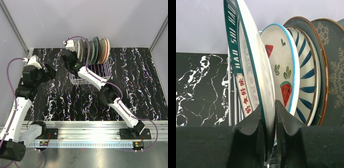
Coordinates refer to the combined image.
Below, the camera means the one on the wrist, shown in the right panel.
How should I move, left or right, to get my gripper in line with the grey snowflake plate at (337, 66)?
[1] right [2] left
[1]
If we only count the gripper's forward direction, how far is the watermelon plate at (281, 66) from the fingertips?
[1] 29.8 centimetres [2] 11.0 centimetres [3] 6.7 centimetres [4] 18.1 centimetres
[3]
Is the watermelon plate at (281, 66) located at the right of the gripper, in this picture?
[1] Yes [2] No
[1]
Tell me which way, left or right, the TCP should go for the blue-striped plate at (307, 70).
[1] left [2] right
[2]
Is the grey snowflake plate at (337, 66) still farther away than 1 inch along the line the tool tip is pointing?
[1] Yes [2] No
[1]
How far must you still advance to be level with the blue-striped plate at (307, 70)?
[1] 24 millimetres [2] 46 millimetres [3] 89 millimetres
[2]
